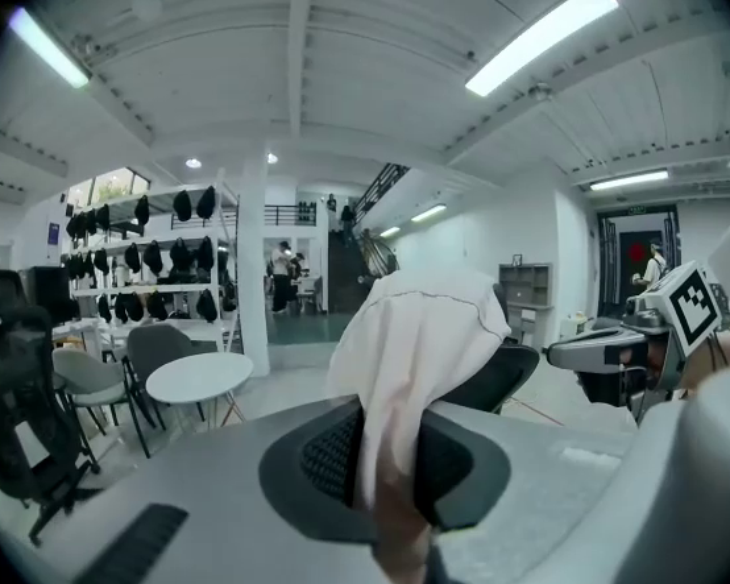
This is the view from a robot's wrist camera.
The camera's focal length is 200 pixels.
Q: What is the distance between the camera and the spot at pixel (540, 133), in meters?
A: Approximately 1.462 m.
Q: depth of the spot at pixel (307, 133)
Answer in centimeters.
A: The depth is 194.3 cm.
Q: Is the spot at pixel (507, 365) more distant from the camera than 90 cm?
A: no
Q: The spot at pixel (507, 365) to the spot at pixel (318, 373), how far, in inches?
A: Roughly 83.9 in.
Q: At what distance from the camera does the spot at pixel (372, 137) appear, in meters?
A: About 2.142 m.
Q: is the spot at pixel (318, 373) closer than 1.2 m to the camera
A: no
